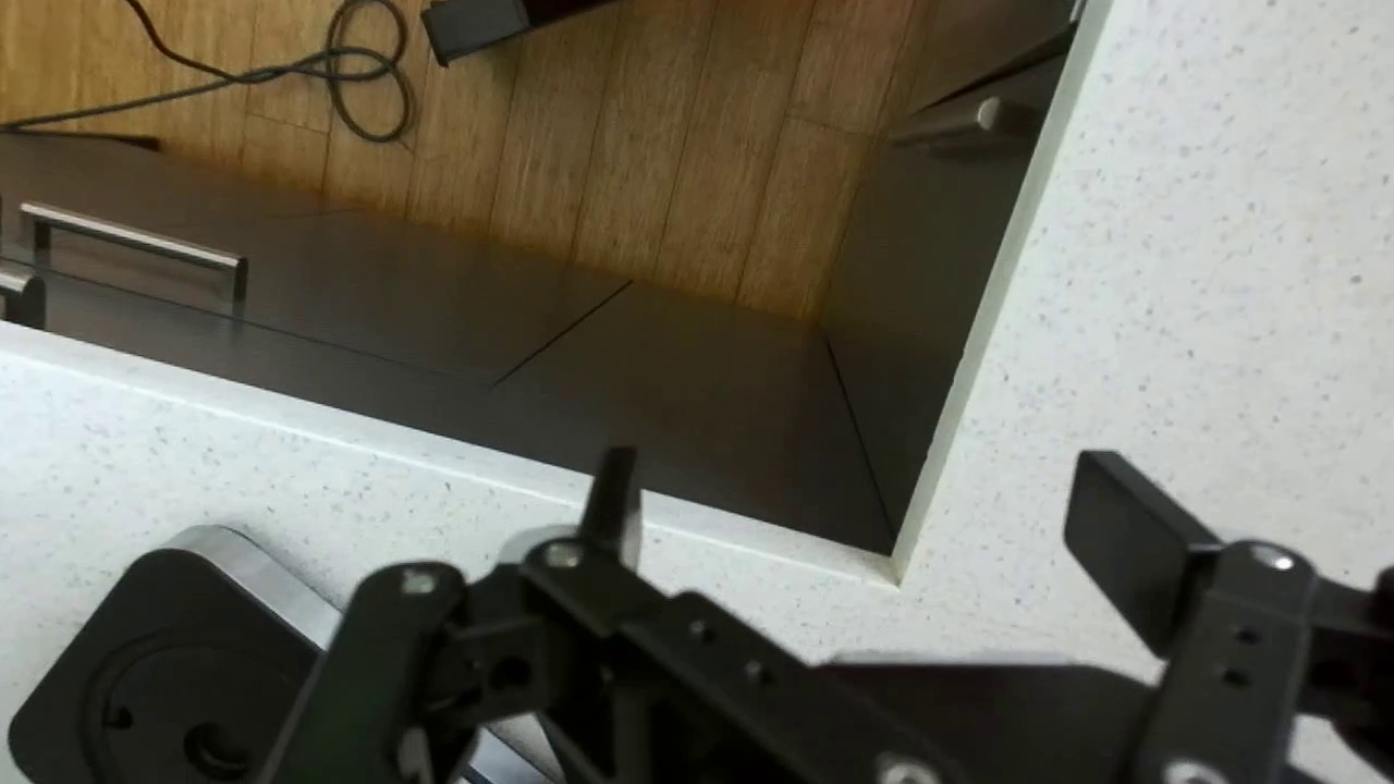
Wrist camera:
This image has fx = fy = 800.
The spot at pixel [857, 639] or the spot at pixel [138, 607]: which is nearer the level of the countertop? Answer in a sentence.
The spot at pixel [857, 639] is lower.
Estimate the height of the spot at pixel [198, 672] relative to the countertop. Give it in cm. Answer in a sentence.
It's 3.7 centimetres up.
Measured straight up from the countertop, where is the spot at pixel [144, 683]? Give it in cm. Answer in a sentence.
It's 3.7 centimetres up.
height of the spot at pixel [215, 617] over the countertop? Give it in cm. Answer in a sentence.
It's 3.7 centimetres up.
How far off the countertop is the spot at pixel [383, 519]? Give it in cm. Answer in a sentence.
Its height is 0.0 centimetres.
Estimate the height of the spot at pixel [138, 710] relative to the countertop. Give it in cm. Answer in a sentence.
Its height is 3.7 centimetres.
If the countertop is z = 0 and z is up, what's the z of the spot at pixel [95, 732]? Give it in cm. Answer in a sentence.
It's 3.8 centimetres up.
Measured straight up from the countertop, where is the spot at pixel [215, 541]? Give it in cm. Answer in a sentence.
It's 2.1 centimetres up.
